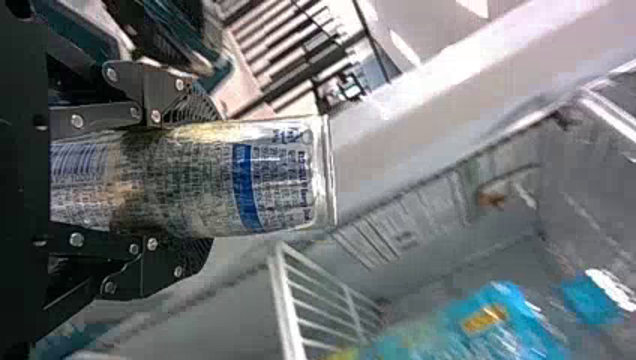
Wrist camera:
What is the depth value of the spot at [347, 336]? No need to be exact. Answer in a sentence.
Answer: I'd say 14 inches.
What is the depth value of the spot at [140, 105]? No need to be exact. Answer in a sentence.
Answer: I'd say 5 inches.
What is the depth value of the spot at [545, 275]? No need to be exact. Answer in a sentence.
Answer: I'd say 19 inches.
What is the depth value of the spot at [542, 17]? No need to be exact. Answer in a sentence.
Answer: I'd say 9 inches.
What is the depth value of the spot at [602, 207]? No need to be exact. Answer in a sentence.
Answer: I'd say 12 inches.
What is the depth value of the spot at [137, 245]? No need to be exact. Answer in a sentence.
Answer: I'd say 5 inches.
